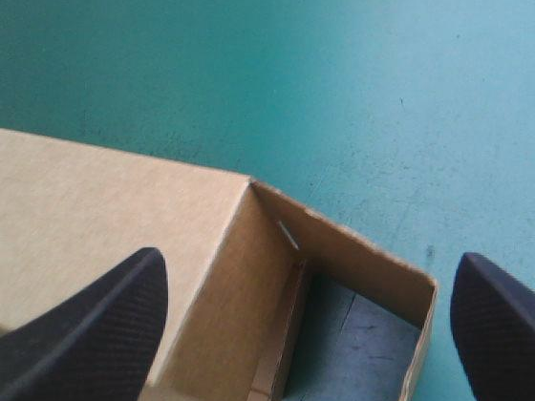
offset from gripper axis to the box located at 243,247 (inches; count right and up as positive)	[-1.6, -3.2]
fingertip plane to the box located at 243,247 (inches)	5.9
